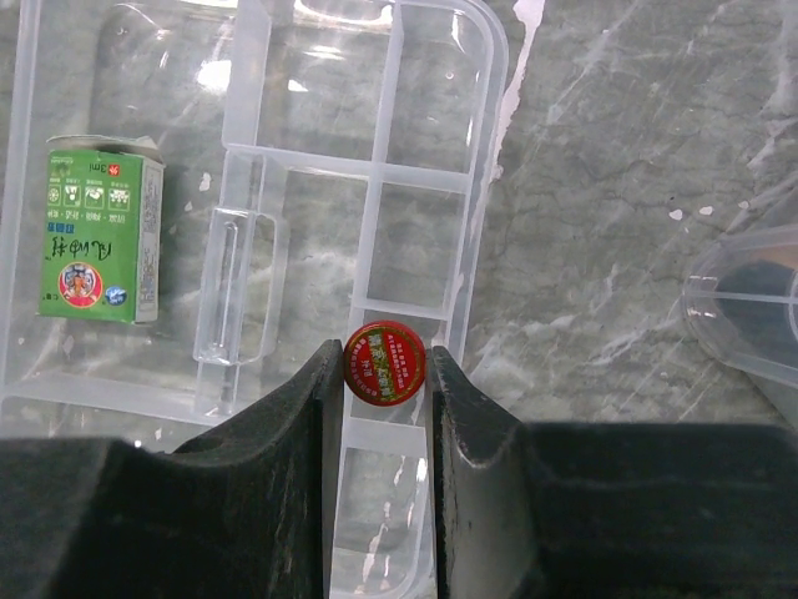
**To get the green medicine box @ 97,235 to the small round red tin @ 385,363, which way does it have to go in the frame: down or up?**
down

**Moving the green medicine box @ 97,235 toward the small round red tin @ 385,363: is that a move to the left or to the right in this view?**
right

